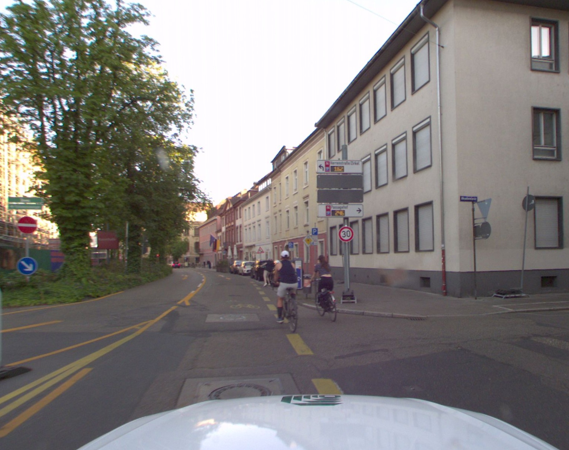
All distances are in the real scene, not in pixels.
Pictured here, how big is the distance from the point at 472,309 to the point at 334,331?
5.70m

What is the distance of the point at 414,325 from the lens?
8.19 m

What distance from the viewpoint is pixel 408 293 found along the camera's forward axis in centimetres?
1475

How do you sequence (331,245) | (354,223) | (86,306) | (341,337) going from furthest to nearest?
1. (331,245)
2. (354,223)
3. (86,306)
4. (341,337)

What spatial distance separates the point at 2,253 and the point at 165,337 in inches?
461

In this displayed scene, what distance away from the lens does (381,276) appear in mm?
18983

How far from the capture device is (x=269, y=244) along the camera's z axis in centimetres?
4568

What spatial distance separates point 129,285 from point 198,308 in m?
9.81

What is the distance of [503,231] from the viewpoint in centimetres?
1337

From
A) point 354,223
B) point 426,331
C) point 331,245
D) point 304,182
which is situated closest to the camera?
point 426,331

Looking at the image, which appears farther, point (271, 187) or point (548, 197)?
point (271, 187)

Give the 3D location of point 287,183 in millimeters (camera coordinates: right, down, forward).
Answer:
(469, -4125, 38327)

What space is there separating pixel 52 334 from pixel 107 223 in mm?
9285

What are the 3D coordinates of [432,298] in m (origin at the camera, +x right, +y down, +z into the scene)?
(5.46, 2.65, 12.83)

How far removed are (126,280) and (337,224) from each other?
13.7 metres

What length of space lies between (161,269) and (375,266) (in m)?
22.0

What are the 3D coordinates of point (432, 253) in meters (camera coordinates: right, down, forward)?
(6.16, 1.18, 14.69)

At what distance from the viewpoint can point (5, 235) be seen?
1660 inches

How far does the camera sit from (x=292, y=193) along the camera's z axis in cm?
3621

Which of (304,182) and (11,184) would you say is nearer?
(304,182)

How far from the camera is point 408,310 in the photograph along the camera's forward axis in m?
10.9

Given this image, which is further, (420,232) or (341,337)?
(420,232)

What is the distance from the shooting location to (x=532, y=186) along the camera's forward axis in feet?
45.0
